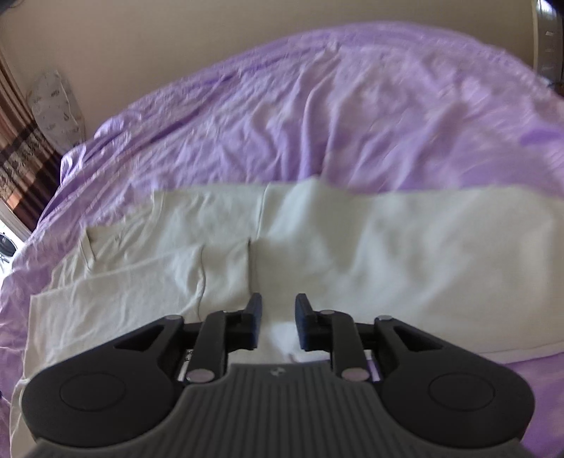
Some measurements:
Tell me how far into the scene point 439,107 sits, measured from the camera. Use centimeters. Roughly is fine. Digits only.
29
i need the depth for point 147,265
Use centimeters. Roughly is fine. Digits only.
31
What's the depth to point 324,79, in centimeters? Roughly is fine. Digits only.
47
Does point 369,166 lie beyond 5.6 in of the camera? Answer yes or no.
yes
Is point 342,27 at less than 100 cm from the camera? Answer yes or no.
yes
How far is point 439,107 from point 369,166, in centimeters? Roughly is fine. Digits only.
16
